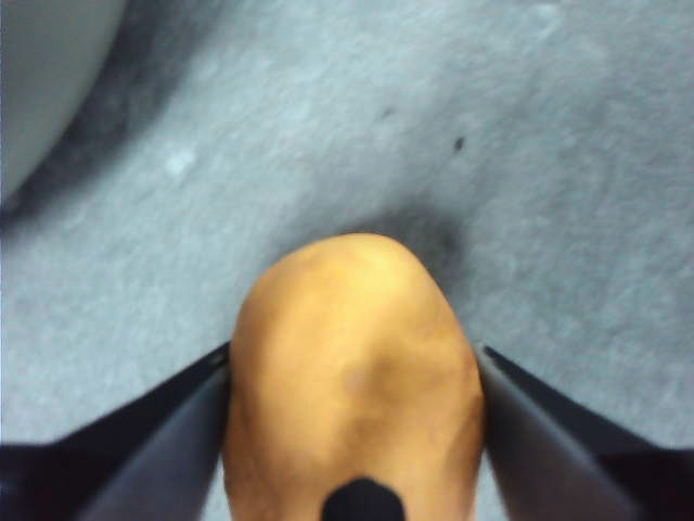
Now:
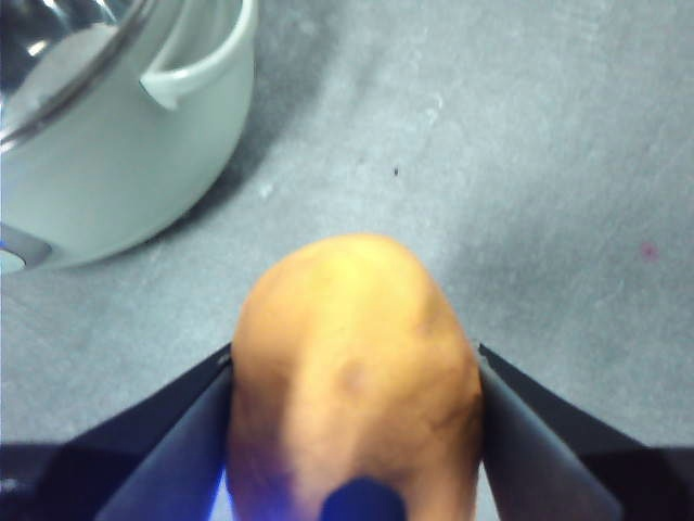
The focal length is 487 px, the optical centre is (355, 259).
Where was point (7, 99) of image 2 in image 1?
out of view
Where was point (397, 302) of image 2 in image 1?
moved
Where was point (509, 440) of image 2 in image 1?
on the gripper
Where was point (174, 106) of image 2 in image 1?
out of view
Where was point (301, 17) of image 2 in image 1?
out of view
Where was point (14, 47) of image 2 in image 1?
out of view
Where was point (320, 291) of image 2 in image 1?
moved
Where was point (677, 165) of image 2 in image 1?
out of view
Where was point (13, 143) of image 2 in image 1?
out of view
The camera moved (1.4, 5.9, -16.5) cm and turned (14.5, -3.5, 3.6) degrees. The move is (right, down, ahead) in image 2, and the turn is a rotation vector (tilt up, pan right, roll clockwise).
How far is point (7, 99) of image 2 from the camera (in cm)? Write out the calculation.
In image 1: out of view, so can't triangulate
Depth: about 33.2 cm
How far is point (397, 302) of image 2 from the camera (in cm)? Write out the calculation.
In image 1: it moved, so can't triangulate
Depth: about 9.8 cm
